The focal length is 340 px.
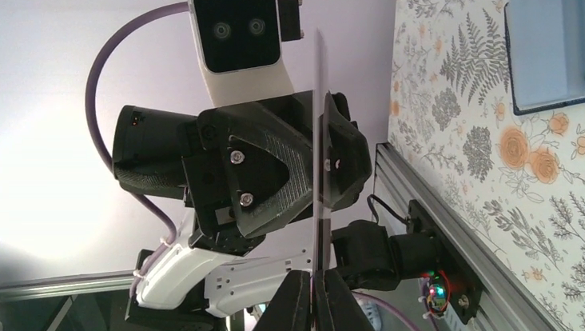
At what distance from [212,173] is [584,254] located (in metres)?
0.28

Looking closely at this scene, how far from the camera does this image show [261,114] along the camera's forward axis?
150mm

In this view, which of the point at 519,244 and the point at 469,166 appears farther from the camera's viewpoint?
the point at 469,166

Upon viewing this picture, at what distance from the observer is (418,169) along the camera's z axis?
544 mm

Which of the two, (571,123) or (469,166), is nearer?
(571,123)

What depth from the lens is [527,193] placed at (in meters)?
0.30

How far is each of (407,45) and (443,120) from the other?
6.47 inches

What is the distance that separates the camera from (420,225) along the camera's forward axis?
52.2cm

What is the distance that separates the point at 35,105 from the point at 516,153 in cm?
77.0

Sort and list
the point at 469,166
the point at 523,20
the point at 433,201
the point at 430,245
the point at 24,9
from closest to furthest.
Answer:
the point at 523,20
the point at 469,166
the point at 430,245
the point at 433,201
the point at 24,9

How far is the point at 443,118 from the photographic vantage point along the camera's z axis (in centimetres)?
44.8

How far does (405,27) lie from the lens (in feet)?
1.79

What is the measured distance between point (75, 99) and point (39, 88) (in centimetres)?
5.9

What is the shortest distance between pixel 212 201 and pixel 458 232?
35.6 cm

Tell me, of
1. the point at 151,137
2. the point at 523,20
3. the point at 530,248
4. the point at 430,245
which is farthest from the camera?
the point at 430,245

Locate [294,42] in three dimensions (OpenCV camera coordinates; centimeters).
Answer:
(0.4, -22.8, 63.8)

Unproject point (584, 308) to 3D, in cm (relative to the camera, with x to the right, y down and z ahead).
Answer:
(22.6, 11.1, 25.2)

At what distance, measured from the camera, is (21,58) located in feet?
2.02

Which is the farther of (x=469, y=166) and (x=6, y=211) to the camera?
(x=6, y=211)

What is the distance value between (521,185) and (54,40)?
0.73 m

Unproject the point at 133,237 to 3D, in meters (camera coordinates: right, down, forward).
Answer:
(-0.358, 0.161, 0.791)

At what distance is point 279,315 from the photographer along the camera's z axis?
6.6cm

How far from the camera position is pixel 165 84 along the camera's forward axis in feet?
2.13
